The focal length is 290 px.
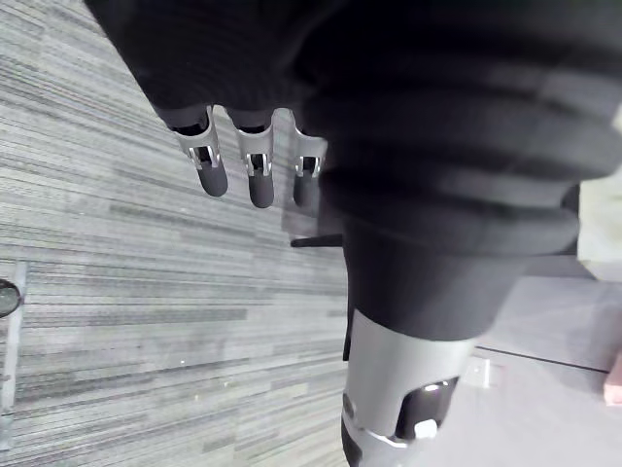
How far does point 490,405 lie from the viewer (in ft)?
2.949

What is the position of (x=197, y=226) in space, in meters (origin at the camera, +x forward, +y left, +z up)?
(0.684, 0.278, 0.039)

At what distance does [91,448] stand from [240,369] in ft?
1.069

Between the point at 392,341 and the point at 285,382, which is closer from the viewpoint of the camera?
the point at 392,341

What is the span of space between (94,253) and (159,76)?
0.611 m

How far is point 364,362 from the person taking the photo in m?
0.069

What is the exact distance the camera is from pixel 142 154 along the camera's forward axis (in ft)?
1.934

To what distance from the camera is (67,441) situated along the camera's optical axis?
53.4cm

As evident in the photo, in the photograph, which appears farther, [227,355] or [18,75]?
[227,355]

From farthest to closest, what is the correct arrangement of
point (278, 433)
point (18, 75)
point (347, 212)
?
point (278, 433) → point (18, 75) → point (347, 212)

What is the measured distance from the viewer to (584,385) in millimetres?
747

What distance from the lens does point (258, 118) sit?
0.101 meters

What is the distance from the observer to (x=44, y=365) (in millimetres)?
510

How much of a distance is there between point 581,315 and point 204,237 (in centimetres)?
98.7

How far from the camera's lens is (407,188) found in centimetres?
5.3

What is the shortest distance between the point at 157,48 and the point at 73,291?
635 mm

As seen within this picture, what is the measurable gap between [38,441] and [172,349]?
0.250m

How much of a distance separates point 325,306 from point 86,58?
85.2 cm

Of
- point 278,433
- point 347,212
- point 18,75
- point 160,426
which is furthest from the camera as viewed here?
point 278,433

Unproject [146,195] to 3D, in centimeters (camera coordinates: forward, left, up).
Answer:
(60.3, 35.0, 9.8)

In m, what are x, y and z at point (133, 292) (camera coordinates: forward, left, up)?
(0.601, 0.374, -0.100)

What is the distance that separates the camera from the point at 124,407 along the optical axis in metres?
0.600

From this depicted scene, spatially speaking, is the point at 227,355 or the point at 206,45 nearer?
the point at 206,45
